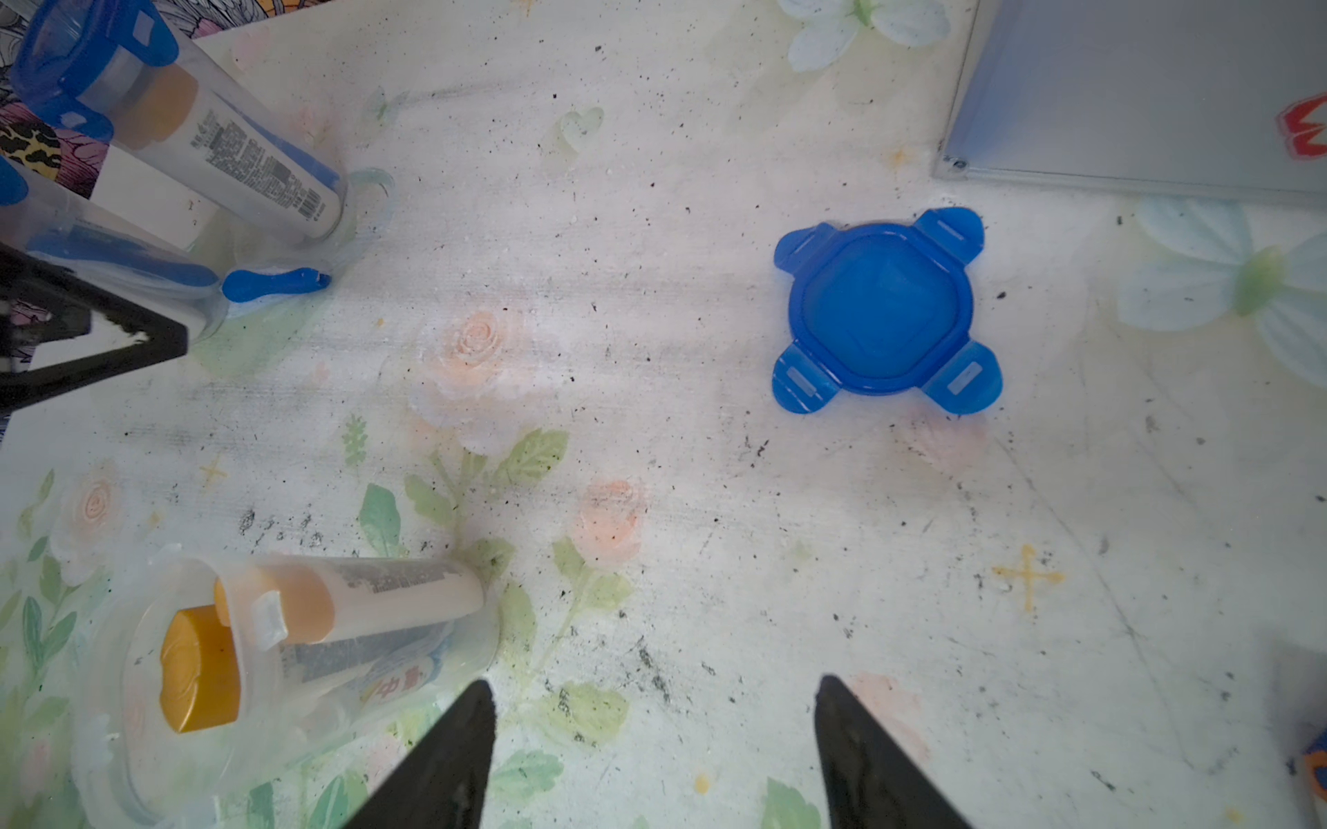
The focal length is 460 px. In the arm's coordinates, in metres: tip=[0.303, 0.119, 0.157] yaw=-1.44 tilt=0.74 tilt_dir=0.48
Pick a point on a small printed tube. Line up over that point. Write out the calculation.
Small printed tube: pixel (388, 671)
Going straight down, the gripper lands at: (740, 609)
Offset right in the image ≈ -0.151 m
Offset up in the image ≈ -0.024 m
Image right, in the arm's axes = (cos(yaw), sin(yaw)) = (cos(-1.44), sin(-1.44)) = (0.130, -0.991)
Image up, in the arm's axes = (-sin(yaw), cos(yaw)) = (0.991, 0.130)
Move = offset right × image right + offset up × image up = -0.151 × (0.130, -0.991) + (-0.024) × (0.991, 0.130) = (-0.043, 0.147) m
Target = tip + move = (0.303, 0.119) + (-0.043, 0.147) = (0.260, 0.266) m
Length of the move = √((-0.043)² + 0.147²) = 0.153 m
Lined up to begin with (within 0.02 m)? 0.153 ≥ 0.02, so no
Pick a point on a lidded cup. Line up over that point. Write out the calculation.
Lidded cup: pixel (236, 150)
Going straight down, the gripper lands at: (740, 609)
Offset right in the image ≈ -0.309 m
Offset up in the image ≈ 0.263 m
Image right, in the arm's axes = (cos(yaw), sin(yaw)) = (cos(-1.44), sin(-1.44)) = (0.130, -0.991)
Image up, in the arm's axes = (-sin(yaw), cos(yaw)) = (0.991, 0.130)
Move = offset right × image right + offset up × image up = -0.309 × (0.130, -0.991) + 0.263 × (0.991, 0.130) = (0.220, 0.340) m
Target = tip + move = (0.303, 0.119) + (0.220, 0.340) = (0.523, 0.459) m
Length of the move = √(0.220² + 0.340²) = 0.405 m
Lined up to begin with (within 0.02 m)? 0.405 ≥ 0.02, so no
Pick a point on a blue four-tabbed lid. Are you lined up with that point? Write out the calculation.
Blue four-tabbed lid: pixel (883, 308)
Going straight down, the gripper lands at: (740, 609)
Offset right in the image ≈ 0.078 m
Offset up in the image ≈ 0.140 m
Image right, in the arm's axes = (cos(yaw), sin(yaw)) = (cos(-1.44), sin(-1.44)) = (0.130, -0.991)
Image up, in the arm's axes = (-sin(yaw), cos(yaw)) = (0.991, 0.130)
Move = offset right × image right + offset up × image up = 0.078 × (0.130, -0.991) + 0.140 × (0.991, 0.130) = (0.149, -0.059) m
Target = tip + move = (0.303, 0.119) + (0.149, -0.059) = (0.452, 0.060) m
Length of the move = √(0.149² + (-0.059)²) = 0.160 m
Lined up (within 0.02 m)? 0.160 ≥ 0.02, so no
